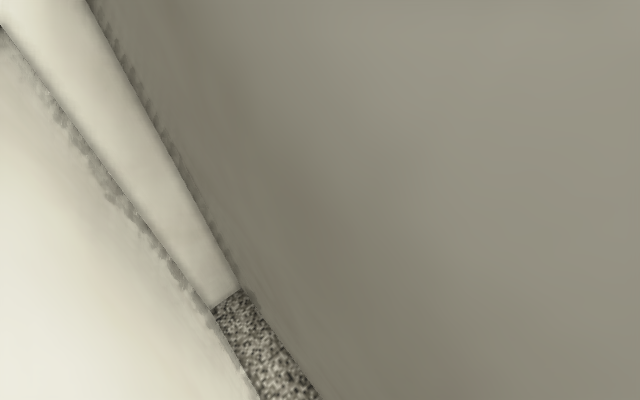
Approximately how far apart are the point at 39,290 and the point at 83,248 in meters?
0.15

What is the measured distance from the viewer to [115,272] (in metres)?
0.38

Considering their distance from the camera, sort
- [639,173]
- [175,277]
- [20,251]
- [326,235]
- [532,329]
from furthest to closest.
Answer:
[175,277] > [326,235] > [20,251] > [532,329] > [639,173]

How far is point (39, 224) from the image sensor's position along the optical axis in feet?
0.84

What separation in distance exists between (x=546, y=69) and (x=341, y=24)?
0.09 metres

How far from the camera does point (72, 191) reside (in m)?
0.42

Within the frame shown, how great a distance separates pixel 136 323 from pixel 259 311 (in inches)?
50.31

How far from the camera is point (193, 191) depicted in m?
1.10

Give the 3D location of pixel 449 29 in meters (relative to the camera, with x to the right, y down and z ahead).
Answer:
(0.046, -0.061, 0.105)

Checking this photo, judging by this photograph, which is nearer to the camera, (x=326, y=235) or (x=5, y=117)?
(x=326, y=235)

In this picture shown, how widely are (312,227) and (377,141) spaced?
0.540 ft

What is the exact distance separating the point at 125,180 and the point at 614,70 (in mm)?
1238

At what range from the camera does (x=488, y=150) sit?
0.12 meters

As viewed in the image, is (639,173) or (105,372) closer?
(639,173)

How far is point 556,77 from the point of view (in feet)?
0.29

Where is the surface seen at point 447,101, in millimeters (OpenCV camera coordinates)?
(52, -40, 119)

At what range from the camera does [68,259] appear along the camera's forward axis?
10.53 inches

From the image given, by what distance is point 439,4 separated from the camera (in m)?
0.10

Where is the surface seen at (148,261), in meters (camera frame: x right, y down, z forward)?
(-0.394, 0.141, 0.674)

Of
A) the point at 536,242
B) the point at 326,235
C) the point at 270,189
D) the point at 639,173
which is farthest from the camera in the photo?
the point at 270,189

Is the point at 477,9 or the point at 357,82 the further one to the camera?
the point at 357,82

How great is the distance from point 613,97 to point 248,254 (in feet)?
2.56

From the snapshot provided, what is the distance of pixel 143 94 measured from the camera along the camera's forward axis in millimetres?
834
